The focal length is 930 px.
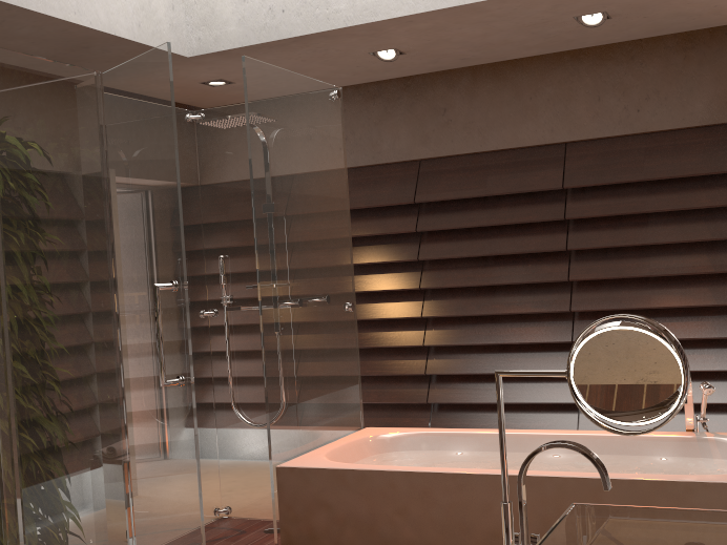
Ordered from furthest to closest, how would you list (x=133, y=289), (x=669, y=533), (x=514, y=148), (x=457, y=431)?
(x=514, y=148) → (x=457, y=431) → (x=133, y=289) → (x=669, y=533)

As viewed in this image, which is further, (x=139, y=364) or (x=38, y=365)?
(x=139, y=364)

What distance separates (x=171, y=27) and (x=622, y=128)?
2.70m

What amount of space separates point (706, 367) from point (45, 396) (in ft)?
14.2

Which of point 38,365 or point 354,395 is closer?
point 38,365

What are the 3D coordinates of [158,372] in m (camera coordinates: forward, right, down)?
(3.75, -0.83, 0.40)

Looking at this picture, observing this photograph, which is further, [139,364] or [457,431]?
[457,431]

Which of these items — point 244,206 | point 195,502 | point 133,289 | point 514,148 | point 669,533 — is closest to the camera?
point 669,533

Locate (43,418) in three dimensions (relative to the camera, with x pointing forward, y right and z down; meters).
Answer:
(2.02, -0.70, 0.32)

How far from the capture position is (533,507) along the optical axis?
3.39 metres

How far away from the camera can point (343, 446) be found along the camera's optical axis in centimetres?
423

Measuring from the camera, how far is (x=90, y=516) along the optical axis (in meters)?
2.13

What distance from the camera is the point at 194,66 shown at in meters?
5.29

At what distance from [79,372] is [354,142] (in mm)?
4449

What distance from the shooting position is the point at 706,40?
213 inches

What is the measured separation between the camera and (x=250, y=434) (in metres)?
4.93

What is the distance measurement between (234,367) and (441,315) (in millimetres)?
1649

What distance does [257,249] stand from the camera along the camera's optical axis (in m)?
3.85

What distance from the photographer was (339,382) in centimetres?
445

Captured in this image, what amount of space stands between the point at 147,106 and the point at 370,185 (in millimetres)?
2810

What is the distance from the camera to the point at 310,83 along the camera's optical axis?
436cm

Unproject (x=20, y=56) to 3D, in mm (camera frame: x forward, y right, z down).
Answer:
(2025, -743, -468)

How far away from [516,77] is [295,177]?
229cm
